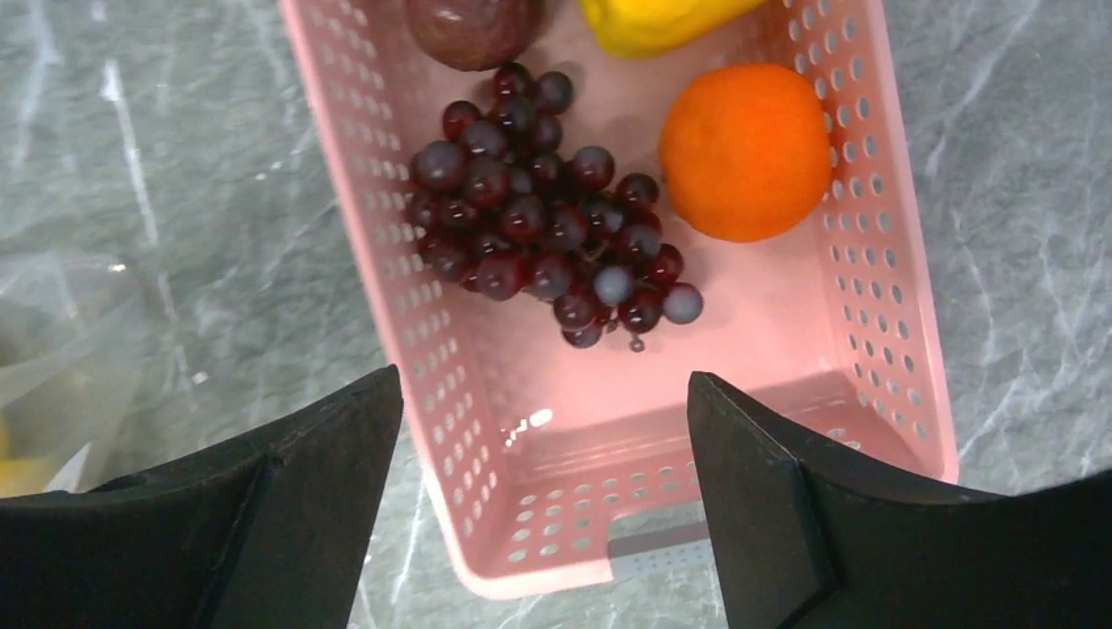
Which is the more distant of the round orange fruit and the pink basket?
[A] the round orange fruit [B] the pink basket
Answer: [B]
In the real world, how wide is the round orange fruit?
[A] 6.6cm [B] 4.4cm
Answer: [A]
